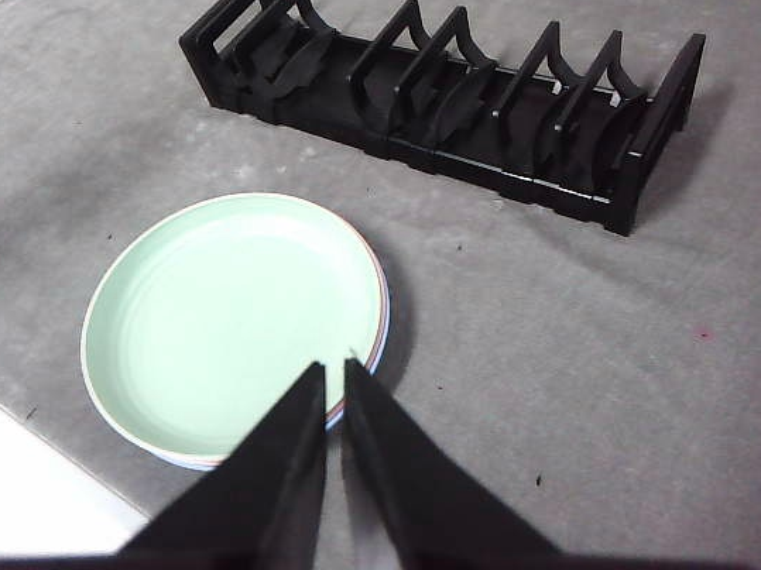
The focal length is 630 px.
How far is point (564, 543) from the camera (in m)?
0.33
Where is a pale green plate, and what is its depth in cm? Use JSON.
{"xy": [243, 288], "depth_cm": 47.4}
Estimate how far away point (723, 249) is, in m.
0.41
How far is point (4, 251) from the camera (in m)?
0.58
